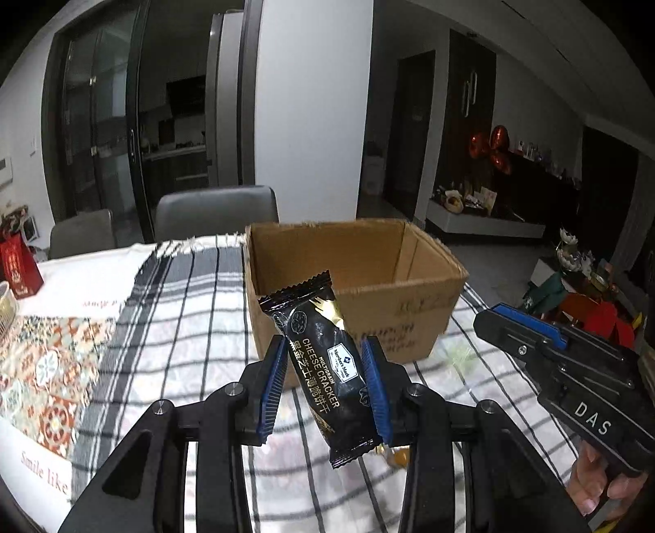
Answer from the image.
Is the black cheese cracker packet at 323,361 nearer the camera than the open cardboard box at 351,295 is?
yes
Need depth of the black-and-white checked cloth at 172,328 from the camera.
35.1 cm
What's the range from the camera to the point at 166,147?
271.2 cm
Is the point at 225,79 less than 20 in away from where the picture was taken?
no
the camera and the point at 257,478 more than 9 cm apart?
yes
